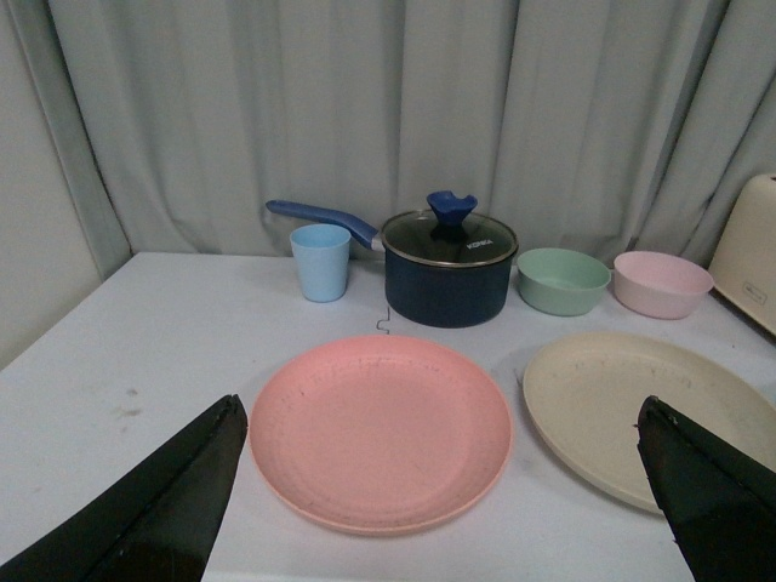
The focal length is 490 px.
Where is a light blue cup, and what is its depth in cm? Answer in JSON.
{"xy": [319, 245], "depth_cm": 64.1}
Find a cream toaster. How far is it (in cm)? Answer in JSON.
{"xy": [742, 267], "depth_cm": 61.4}
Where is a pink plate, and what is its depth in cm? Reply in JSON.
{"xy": [381, 433], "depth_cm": 43.5}
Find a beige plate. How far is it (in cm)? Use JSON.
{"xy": [588, 382], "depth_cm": 49.6}
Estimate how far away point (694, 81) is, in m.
0.579
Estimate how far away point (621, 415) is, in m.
0.457
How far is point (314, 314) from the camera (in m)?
0.608
